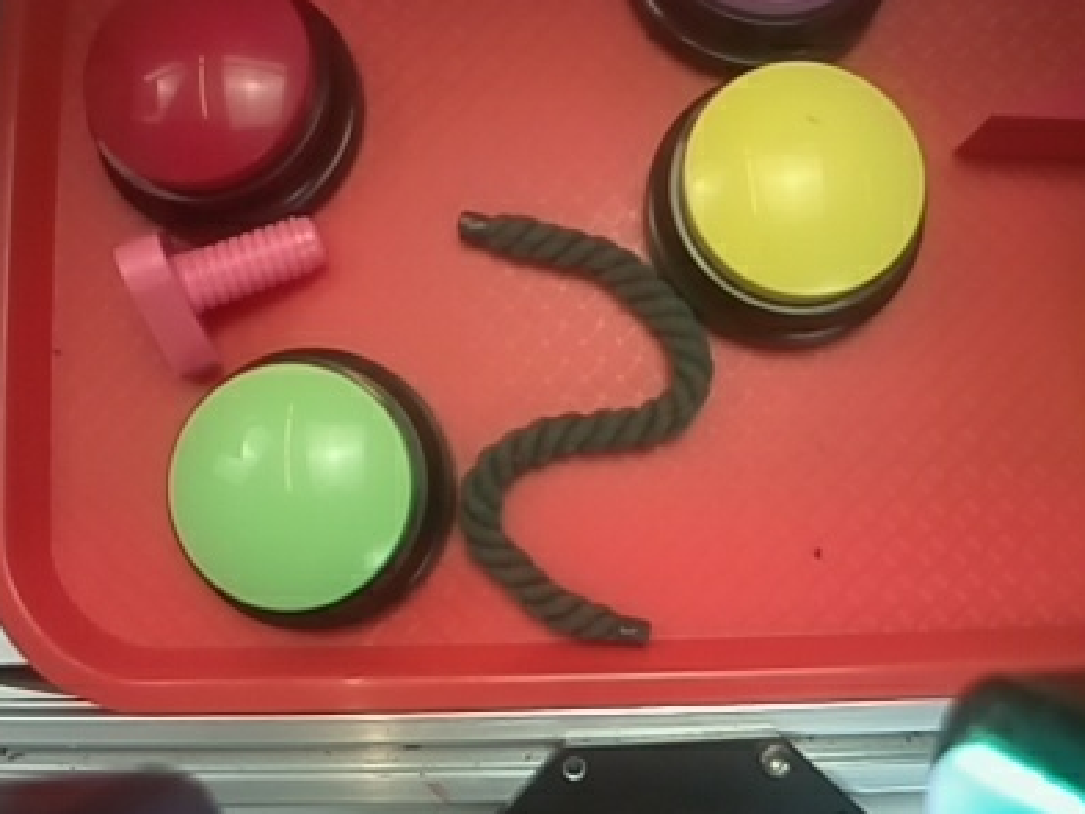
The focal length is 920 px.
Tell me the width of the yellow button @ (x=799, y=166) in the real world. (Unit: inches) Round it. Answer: Looks like 3 in.
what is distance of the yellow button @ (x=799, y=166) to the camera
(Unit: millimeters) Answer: Roughly 262 mm from the viewpoint.
